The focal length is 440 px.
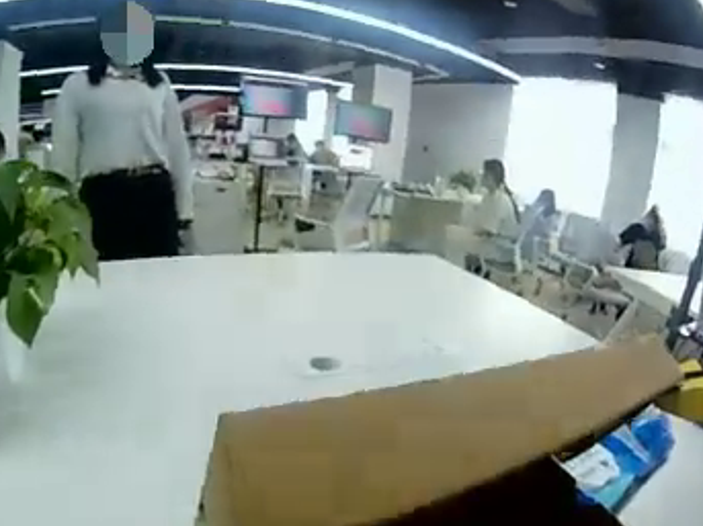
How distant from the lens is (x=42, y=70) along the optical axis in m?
4.758

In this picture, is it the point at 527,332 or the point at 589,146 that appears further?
the point at 589,146

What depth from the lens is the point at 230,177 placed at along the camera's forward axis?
3095mm

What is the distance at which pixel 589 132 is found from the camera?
462.1 cm

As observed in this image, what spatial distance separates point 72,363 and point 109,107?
1.072 meters

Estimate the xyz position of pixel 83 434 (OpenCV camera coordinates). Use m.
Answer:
(-0.284, 0.175, 0.367)

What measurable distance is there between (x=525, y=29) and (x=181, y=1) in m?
3.765

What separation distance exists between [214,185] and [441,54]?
4295 mm

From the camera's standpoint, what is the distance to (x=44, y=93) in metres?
4.968

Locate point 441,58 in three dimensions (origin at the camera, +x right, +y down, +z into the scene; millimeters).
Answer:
(1397, -3039, 5778)

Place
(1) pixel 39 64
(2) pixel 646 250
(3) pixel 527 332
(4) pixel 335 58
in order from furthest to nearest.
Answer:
(4) pixel 335 58 → (1) pixel 39 64 → (2) pixel 646 250 → (3) pixel 527 332

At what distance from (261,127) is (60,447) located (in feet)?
12.208

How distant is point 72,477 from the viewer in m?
0.306

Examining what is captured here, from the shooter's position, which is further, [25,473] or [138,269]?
[138,269]

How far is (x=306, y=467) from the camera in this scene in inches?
4.61

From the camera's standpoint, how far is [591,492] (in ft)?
1.172

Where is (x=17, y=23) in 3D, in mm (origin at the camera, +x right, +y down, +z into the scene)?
(-3472, -3020, 3245)

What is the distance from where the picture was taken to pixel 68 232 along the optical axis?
1.519 feet

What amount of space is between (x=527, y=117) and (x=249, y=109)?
3.884 metres

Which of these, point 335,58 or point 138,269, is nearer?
point 138,269

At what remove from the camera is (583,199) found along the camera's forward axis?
4.723m

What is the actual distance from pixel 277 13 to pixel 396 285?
15.664 feet

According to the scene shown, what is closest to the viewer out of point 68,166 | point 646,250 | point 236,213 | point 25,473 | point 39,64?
point 25,473
